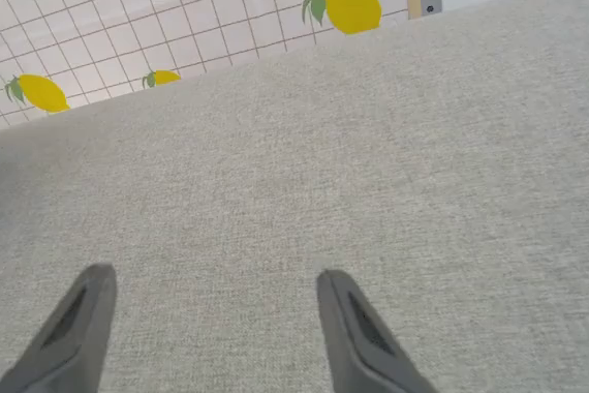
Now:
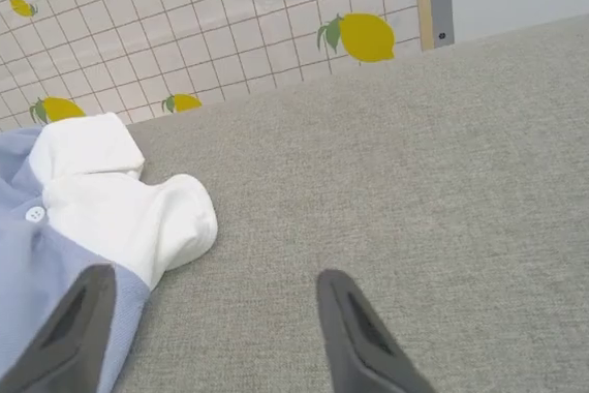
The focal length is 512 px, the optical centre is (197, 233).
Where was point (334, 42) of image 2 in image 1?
[319, 15]
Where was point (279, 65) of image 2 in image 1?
[263, 39]
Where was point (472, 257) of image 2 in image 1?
[466, 240]
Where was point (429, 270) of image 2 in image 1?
[418, 255]
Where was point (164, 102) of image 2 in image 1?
[145, 79]
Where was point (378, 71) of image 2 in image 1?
[364, 41]
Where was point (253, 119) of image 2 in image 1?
[231, 92]
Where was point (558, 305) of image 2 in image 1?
[561, 294]
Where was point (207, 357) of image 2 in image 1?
[174, 354]
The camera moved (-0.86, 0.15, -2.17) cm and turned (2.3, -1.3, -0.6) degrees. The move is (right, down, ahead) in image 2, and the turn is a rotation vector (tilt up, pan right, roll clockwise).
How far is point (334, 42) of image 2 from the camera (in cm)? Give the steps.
Same point in image 1: (319, 15)
Lens distortion: small
Without the rotation = (319, 15) rotated by (-2.3, 1.3, 0.6) degrees = (331, 39)
Parallax in x = 331 - 334 = -3 px, too small to triangulate
Estimated depth ≈ 85.7 cm
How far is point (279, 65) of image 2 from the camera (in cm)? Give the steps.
Same point in image 1: (263, 39)
Lens distortion: small
Without the rotation = (263, 39) rotated by (-2.3, 1.3, 0.6) degrees = (276, 62)
Parallax in x = 276 - 279 = -3 px, too small to triangulate
Estimated depth ≈ 89.9 cm
